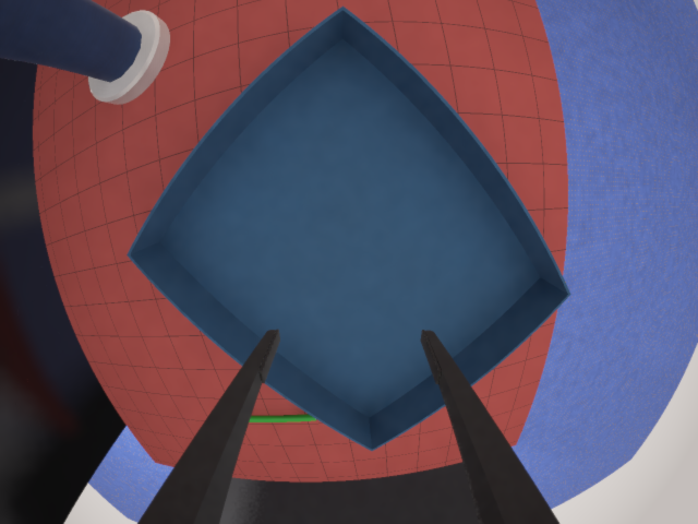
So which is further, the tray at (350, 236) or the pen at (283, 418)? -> The pen.
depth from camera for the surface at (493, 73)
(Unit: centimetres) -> Approximately 17.3 centimeters.
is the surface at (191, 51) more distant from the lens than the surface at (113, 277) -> No.
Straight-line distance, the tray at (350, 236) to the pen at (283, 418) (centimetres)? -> Approximately 19.9 centimeters.
